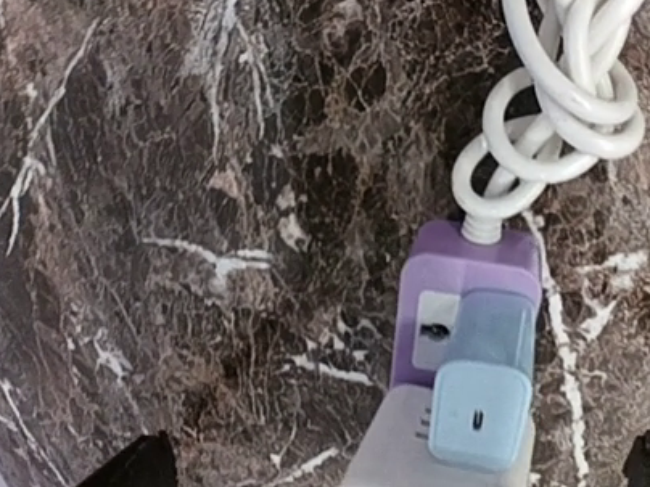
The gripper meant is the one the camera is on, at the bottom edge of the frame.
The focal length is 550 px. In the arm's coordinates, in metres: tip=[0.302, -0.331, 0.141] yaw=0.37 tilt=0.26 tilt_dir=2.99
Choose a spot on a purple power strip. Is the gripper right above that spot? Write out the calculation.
Purple power strip: pixel (446, 266)
Going straight down, the gripper lands at: (470, 263)
Gap right in the image ≈ -0.008 m
Gap up in the image ≈ -0.001 m
Image right, in the arm's axes = (cos(yaw), sin(yaw)) = (cos(0.37), sin(0.37)) = (0.932, 0.362)
Image up, in the arm's axes = (-sin(yaw), cos(yaw)) = (-0.362, 0.932)
Move = gap right · image right + gap up · image up = -0.008 · (0.932, 0.362) + (-0.001) · (-0.362, 0.932) = (-0.007, -0.004) m
Target = tip + move = (0.302, -0.331) + (-0.007, -0.004) = (0.295, -0.335) m
Length of the move = √((-0.007)² + (-0.004)²) = 0.008 m
Lined up (within 0.02 m)? 0.008 < 0.02, so yes
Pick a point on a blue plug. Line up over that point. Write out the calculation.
Blue plug: pixel (485, 375)
Going straight down, the gripper lands at: (470, 263)
Gap right in the image ≈ 0.009 m
Gap up in the image ≈ -0.014 m
Image right, in the arm's axes = (cos(yaw), sin(yaw)) = (cos(0.37), sin(0.37)) = (0.932, 0.362)
Image up, in the arm's axes = (-sin(yaw), cos(yaw)) = (-0.362, 0.932)
Move = gap right · image right + gap up · image up = 0.009 · (0.932, 0.362) + (-0.014) · (-0.362, 0.932) = (0.013, -0.010) m
Target = tip + move = (0.302, -0.331) + (0.013, -0.010) = (0.315, -0.341) m
Length of the move = √(0.013² + (-0.010)²) = 0.016 m
Already lined up (within 0.02 m)? 0.016 < 0.02, so yes
